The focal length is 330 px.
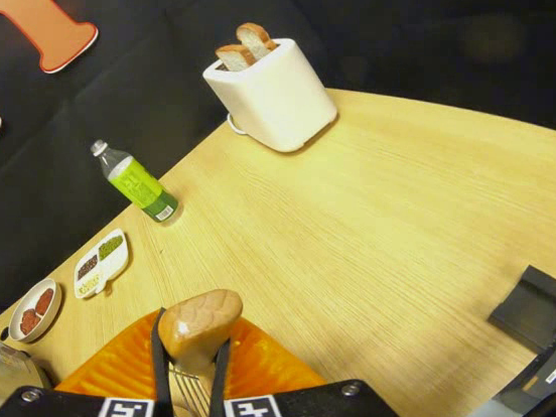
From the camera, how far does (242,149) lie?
621 mm

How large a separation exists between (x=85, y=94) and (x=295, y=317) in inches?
26.71

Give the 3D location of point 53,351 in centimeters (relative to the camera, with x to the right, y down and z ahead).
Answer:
(-38.1, 32.6, 43.7)

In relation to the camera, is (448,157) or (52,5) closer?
(448,157)

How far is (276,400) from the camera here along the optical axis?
0.260 ft

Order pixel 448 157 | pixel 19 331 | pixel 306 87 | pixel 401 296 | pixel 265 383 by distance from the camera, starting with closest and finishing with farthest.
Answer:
pixel 265 383, pixel 401 296, pixel 448 157, pixel 306 87, pixel 19 331

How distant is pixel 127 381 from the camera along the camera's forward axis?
0.08 meters

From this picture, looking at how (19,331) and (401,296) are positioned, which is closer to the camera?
(401,296)

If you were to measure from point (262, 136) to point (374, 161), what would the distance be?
0.19 metres

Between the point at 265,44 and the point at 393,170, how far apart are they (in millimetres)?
271

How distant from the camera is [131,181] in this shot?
493 mm

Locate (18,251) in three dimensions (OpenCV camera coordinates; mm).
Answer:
(-699, 167, 673)

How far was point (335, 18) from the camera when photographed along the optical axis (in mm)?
704

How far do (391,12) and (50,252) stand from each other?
113.8 cm

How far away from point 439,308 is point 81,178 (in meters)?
0.79

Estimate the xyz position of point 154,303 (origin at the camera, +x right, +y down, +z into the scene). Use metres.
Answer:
(-0.167, 0.161, 0.420)

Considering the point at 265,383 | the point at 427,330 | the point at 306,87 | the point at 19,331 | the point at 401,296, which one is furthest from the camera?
the point at 19,331

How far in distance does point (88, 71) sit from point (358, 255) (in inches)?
27.11

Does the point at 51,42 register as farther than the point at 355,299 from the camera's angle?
Yes

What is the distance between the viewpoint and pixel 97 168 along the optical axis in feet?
2.27

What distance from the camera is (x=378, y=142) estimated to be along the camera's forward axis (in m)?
0.42

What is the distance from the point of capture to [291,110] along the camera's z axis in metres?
0.45

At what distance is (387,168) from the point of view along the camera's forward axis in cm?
37.8
